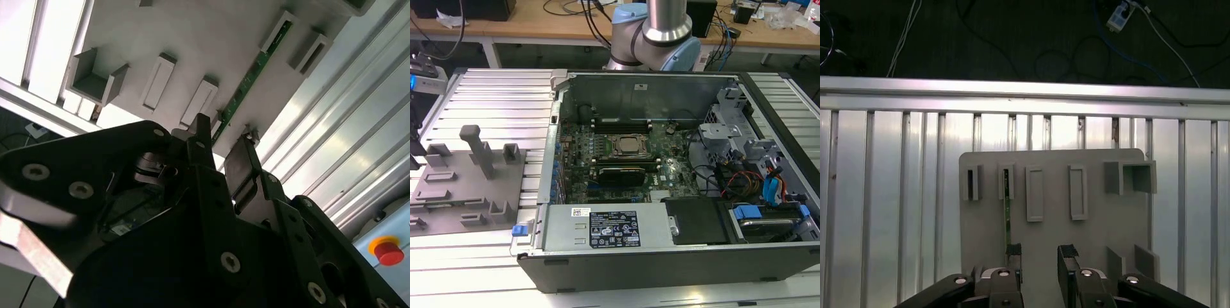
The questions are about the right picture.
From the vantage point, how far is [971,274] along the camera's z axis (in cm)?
27.2

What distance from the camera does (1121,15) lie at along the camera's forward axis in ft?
3.777

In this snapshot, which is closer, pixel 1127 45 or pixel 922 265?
pixel 922 265

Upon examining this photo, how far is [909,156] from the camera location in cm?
28.4

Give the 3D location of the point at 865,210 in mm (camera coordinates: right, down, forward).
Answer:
(-178, 59, 280)

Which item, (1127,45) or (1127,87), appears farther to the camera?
(1127,45)

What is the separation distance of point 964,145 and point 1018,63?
0.940 m

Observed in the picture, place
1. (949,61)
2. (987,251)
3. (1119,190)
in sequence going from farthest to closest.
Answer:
(949,61), (987,251), (1119,190)

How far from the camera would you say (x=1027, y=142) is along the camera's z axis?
0.289 meters

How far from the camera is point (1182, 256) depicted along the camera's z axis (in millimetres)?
292

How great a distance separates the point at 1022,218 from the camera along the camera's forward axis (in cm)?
27.7

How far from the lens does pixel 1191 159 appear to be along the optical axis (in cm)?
29.6

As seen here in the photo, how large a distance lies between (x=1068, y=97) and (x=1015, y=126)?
0.227 feet

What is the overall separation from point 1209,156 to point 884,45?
1285 mm

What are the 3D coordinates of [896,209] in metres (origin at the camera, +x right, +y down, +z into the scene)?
(-0.143, 0.058, 0.281)

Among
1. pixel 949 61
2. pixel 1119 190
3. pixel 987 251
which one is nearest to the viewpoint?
pixel 1119 190

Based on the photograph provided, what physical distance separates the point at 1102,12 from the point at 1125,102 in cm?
107.8

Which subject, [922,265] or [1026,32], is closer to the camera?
[922,265]

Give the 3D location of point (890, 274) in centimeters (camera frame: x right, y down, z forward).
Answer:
(-15.0, 13.0, 27.8)

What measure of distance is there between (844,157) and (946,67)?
943 mm

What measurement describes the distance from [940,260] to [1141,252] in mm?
220

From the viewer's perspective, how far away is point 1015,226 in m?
0.277

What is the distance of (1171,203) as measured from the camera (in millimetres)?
293
